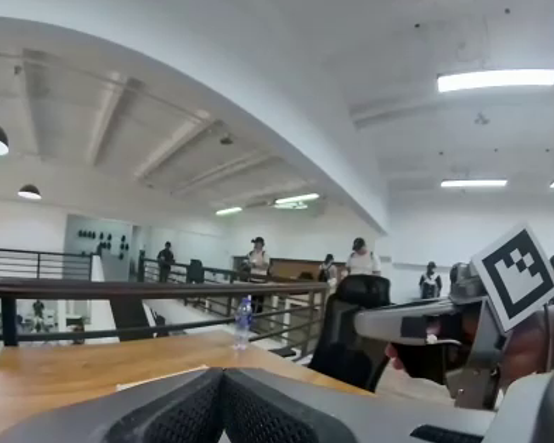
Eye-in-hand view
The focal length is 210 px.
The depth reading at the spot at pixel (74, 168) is three hundred eighty-three centimetres.
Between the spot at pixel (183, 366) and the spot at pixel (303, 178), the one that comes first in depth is the spot at pixel (183, 366).
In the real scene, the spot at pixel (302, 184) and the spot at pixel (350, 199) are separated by two hundred forty-five centimetres, point to point.
